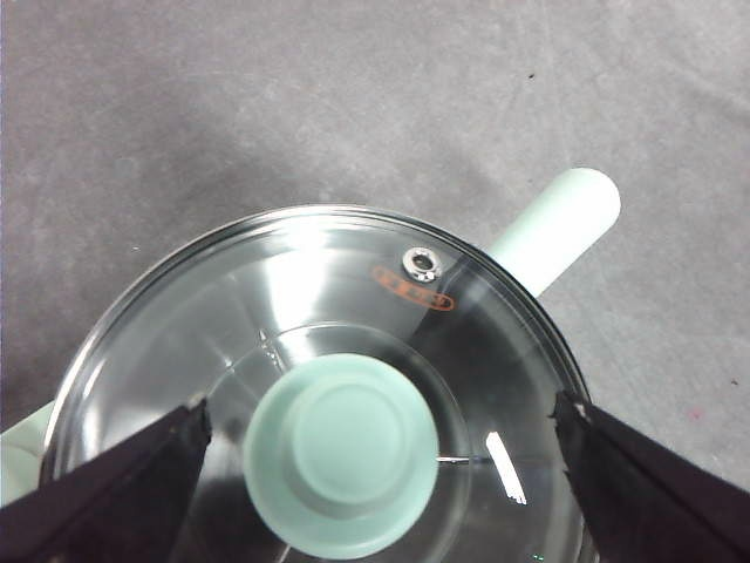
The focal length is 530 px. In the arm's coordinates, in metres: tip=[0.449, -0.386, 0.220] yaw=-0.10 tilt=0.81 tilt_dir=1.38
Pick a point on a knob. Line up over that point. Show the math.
Knob: at (341, 452)
Spot straight below the gripper: (387, 412)
Gap right in the picture ≈ -0.010 m
Gap up in the picture ≈ -0.009 m
Picture right, in the arm's axes = (cos(yaw), sin(yaw)) = (cos(-0.10), sin(-0.10)) = (0.995, -0.100)
Picture up, in the arm's axes = (-sin(yaw), cos(yaw)) = (0.100, 0.995)
Move = gap right × picture right + gap up × picture up = -0.010 × (0.995, -0.100) + (-0.009) × (0.100, 0.995) = (-0.011, -0.008) m
Goal = tip + move = (0.449, -0.386) + (-0.011, -0.008) = (0.438, -0.394) m
Distance to move = √((-0.011)² + (-0.008)²) = 0.014 m
Lined up already (within 0.02 m)? 0.014 < 0.02, so yes
